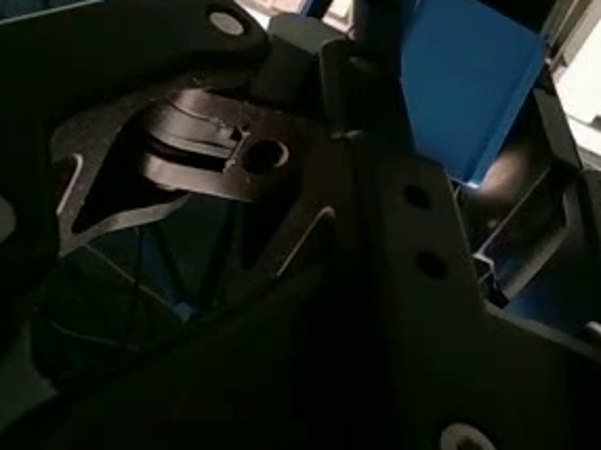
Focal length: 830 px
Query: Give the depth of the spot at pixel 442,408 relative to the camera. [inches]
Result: 2.8 inches
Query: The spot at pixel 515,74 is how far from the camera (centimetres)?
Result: 12.5 centimetres
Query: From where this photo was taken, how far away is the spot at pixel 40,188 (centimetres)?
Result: 7.6 centimetres
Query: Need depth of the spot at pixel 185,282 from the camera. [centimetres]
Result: 165.1 centimetres
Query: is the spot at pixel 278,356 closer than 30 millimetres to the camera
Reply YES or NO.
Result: NO
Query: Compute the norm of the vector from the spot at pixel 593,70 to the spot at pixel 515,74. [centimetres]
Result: 35.4 centimetres
